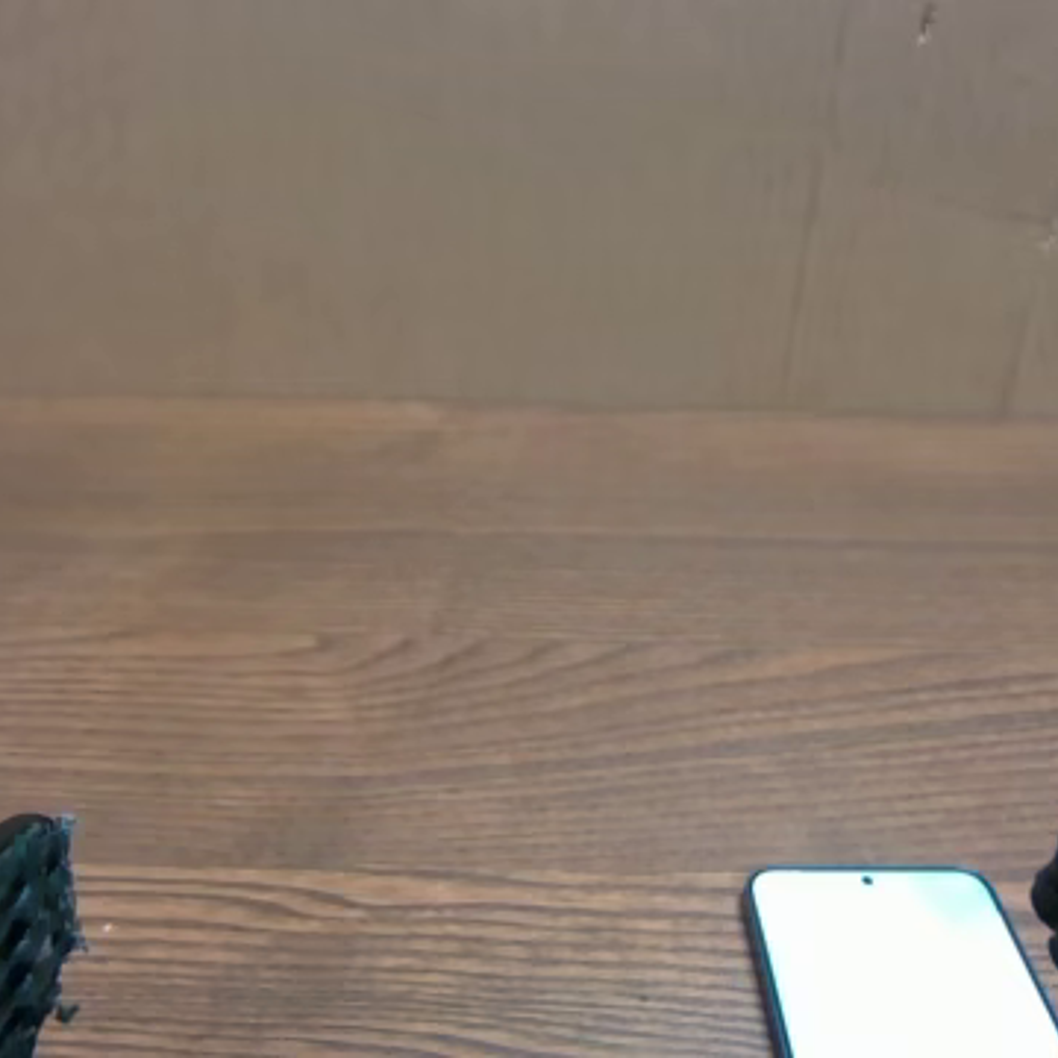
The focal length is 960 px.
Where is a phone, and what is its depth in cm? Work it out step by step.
Location: (889, 950)
Edges: (759, 962), (1027, 962)
Span in the image = 1027 − 759 = 268 px
Physical span ≈ 7.7 cm
Depth = focal length × physical span / span in the image = 960 × 7.7 / 268 = 27.6 cm
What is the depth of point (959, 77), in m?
0.532
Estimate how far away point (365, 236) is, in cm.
57.4
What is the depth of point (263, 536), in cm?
46.9
